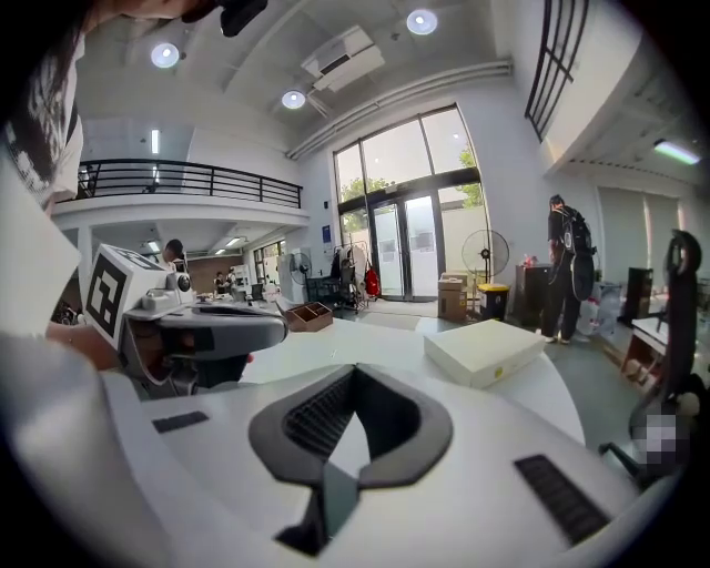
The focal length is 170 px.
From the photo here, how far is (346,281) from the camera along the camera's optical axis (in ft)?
10.323

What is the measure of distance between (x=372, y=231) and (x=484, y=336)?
3.769 meters

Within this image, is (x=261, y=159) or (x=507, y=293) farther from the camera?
(x=261, y=159)

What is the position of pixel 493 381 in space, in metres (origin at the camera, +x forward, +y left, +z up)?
(0.295, -0.333, -0.246)

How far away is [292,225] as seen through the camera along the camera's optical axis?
4474mm

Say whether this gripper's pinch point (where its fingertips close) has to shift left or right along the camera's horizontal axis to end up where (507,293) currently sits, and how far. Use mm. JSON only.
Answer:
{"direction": "right", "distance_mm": 2258}

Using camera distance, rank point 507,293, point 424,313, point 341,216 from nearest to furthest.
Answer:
1. point 507,293
2. point 424,313
3. point 341,216

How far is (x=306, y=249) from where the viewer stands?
15.776 feet

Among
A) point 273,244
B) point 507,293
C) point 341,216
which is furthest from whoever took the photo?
point 273,244

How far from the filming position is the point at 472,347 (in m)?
0.393

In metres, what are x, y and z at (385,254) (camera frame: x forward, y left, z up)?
(3.907, -0.735, 0.587)

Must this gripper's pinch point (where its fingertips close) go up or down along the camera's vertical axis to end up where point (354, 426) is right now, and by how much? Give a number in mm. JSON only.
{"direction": "down", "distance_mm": 249}

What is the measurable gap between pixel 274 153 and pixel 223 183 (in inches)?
77.54

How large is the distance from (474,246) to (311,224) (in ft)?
13.559

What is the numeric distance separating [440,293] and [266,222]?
4.142 m

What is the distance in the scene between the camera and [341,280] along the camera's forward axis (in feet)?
10.142

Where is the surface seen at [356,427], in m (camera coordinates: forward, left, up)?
(0.272, -0.004, -0.302)

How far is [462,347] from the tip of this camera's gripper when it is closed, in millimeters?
455

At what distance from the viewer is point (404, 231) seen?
3.552 m

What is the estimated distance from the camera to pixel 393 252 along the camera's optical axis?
379.1 cm

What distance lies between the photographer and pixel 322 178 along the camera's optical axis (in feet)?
13.914

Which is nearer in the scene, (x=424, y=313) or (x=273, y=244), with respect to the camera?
(x=424, y=313)

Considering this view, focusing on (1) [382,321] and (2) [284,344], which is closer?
(2) [284,344]

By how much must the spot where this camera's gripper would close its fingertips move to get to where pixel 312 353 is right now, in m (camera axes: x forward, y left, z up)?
(0.500, 0.158, -0.236)

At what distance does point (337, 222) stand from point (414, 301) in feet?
9.233

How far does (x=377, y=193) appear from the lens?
12.171 ft

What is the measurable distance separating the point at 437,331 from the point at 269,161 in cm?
568.0
